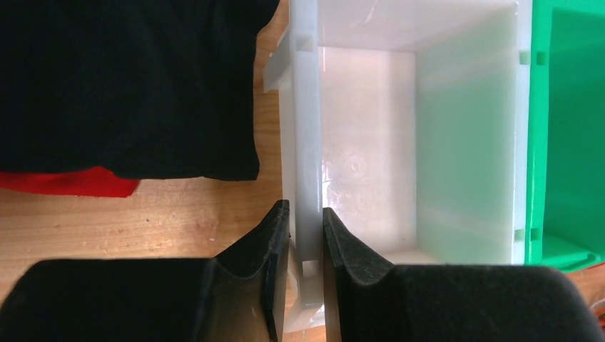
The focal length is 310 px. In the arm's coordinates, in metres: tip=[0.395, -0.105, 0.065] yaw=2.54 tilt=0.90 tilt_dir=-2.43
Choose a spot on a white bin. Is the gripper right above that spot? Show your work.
White bin: pixel (397, 74)
Spot straight below the gripper: (283, 201)
Error right in the image ≈ 0.078 m
Error up in the image ≈ 0.088 m
Image right, in the arm's axes = (cos(yaw), sin(yaw)) = (cos(2.54), sin(2.54)) = (-0.824, 0.566)
Image up, in the arm's axes = (-sin(yaw), cos(yaw)) = (-0.566, -0.824)
Move = error right × image right + error up × image up = 0.078 × (-0.824, 0.566) + 0.088 × (-0.566, -0.824) = (-0.114, -0.028) m
Target = tip + move = (0.395, -0.105) + (-0.114, -0.028) = (0.281, -0.133) m
Distance to move = √((-0.114)² + (-0.028)²) = 0.117 m
Lined up (within 0.02 m)? 0.117 ≥ 0.02, so no
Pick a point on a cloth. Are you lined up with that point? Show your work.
Cloth: pixel (127, 70)
Spot straight below the gripper: (283, 201)
Error right in the image ≈ -0.082 m
Error up in the image ≈ 0.065 m
Image right, in the arm's axes = (cos(yaw), sin(yaw)) = (cos(2.54), sin(2.54)) = (-0.824, 0.566)
Image up, in the arm's axes = (-sin(yaw), cos(yaw)) = (-0.566, -0.824)
Move = error right × image right + error up × image up = -0.082 × (-0.824, 0.566) + 0.065 × (-0.566, -0.824) = (0.031, -0.100) m
Target = tip + move = (0.395, -0.105) + (0.031, -0.100) = (0.426, -0.205) m
Distance to move = √(0.031² + (-0.100)²) = 0.105 m
Lined up (within 0.02 m)? 0.105 ≥ 0.02, so no
